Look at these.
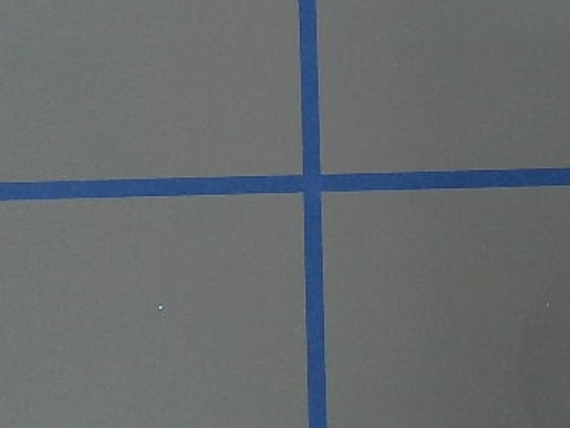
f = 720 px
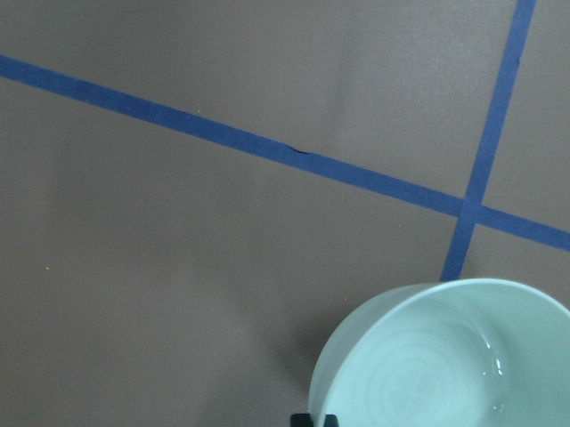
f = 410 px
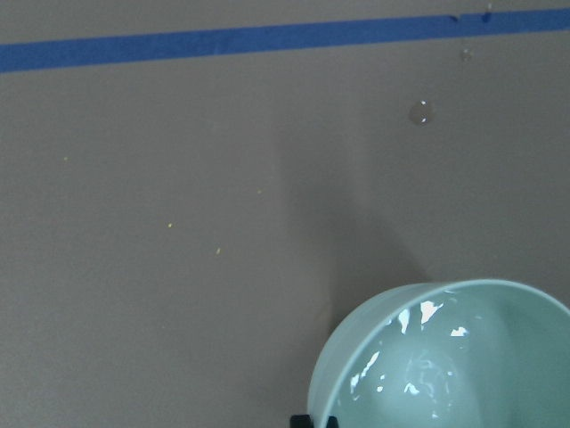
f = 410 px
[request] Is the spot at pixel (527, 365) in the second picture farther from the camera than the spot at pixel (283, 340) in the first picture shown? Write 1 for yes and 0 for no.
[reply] 0
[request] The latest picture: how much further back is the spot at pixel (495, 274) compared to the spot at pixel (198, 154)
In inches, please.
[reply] 1.6
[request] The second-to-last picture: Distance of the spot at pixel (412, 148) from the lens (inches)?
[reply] 8.4
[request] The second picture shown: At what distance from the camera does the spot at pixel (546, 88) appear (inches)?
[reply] 8.6
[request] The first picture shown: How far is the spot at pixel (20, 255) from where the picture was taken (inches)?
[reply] 16.4
